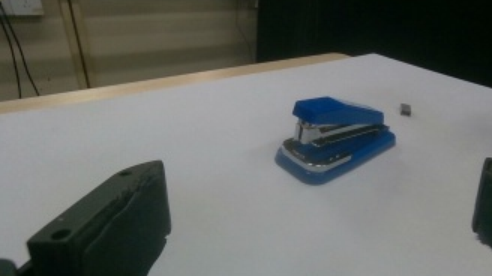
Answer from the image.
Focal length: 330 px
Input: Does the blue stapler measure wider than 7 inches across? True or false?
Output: False.
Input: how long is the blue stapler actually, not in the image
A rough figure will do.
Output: Approx. 4 inches.
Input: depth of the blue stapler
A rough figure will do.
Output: Approx. 12 inches.
